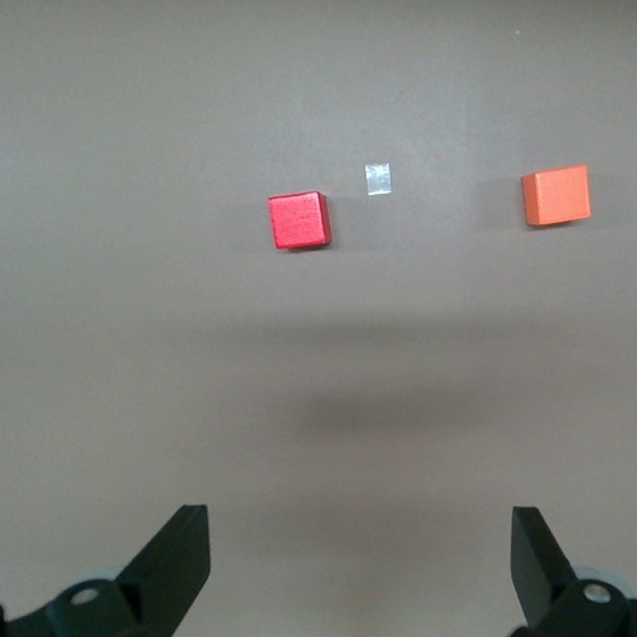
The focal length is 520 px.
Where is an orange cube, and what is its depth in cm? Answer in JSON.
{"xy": [558, 195], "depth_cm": 48.3}
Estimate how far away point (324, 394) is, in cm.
56.8
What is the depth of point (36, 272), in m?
0.540
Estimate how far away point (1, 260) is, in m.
0.538
